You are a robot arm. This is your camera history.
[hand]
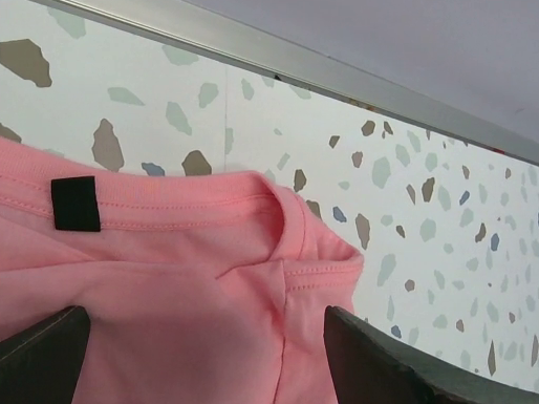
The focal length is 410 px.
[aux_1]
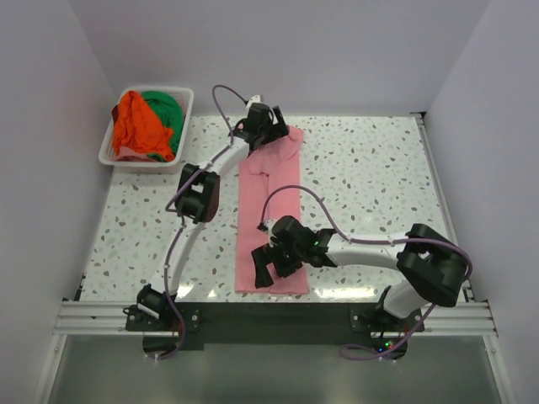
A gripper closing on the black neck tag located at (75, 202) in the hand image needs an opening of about 15 mm.
